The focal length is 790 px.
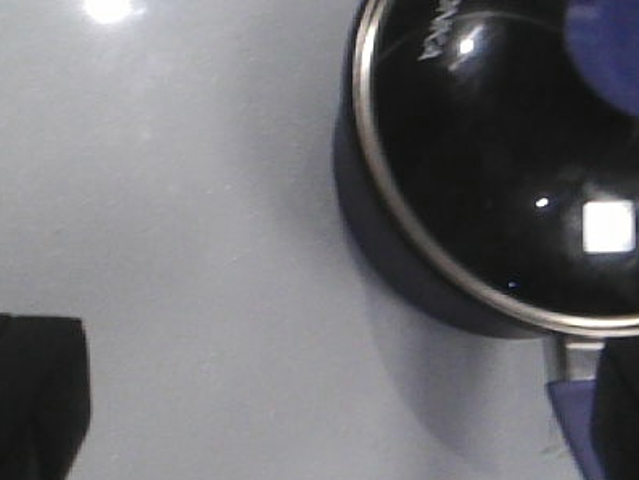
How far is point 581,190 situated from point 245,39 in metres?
0.177

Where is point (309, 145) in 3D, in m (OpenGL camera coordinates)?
(-0.004, 0.043, -0.357)

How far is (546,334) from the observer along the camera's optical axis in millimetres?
266

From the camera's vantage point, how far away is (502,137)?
0.877 feet

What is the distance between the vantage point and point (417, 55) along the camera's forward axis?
27.4 cm

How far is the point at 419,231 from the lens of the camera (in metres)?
0.262

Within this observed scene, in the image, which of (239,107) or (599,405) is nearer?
(599,405)

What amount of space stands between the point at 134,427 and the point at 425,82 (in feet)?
0.588

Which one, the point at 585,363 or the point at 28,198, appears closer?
the point at 585,363

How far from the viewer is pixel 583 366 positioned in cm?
26.8

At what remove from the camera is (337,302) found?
0.344 m

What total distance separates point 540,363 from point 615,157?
11.8 cm

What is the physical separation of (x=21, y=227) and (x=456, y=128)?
18.8cm

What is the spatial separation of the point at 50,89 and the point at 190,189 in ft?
0.250

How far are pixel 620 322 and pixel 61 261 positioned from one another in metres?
0.222

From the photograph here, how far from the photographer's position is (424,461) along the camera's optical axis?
0.334 meters

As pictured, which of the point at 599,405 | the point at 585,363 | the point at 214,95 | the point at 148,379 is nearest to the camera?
the point at 599,405

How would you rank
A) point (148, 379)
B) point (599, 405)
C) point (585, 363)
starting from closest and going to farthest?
point (599, 405), point (585, 363), point (148, 379)

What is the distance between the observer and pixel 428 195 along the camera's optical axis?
26.8cm

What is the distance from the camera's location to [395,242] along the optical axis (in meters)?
0.274

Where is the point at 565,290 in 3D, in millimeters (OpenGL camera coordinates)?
(82, -17, -262)

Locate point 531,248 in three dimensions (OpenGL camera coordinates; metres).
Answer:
(0.072, -0.003, -0.264)
